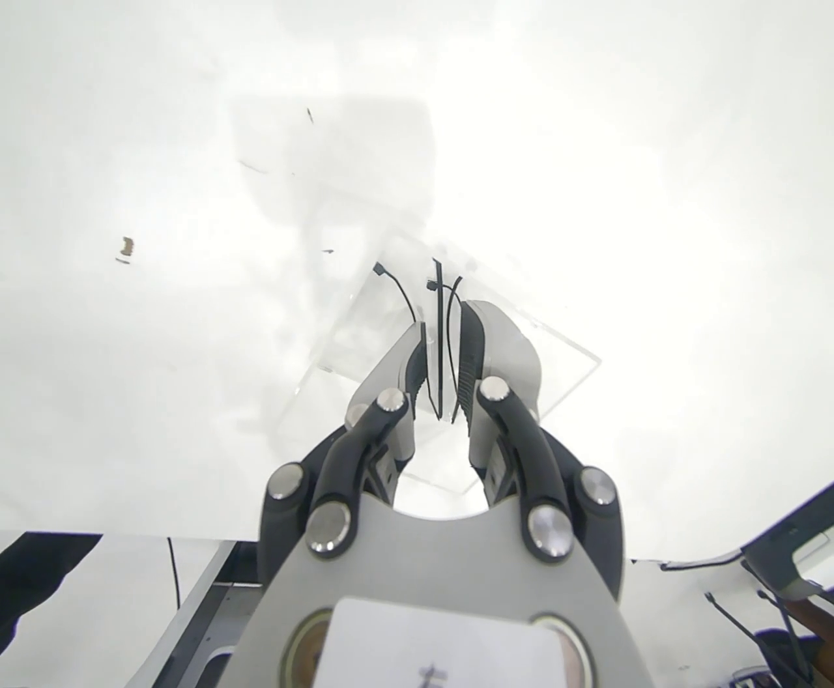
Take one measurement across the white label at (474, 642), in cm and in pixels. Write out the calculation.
Real size: about 3.5 cm
Opposite edges: (325, 642), (559, 642)
Apparent size = 559 - 325 = 234 px
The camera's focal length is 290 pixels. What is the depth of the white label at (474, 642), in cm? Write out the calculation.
Depth = focal length * real size / apparent size = 290 * 3.5 / 234 = 4.3 cm
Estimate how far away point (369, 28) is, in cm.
9.2
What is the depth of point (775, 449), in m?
0.223
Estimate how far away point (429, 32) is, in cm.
9.3
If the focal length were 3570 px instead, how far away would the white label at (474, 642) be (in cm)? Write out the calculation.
Depth = focal length * real size / apparent size = 3570 * 3.5 / 234 = 53.4 cm
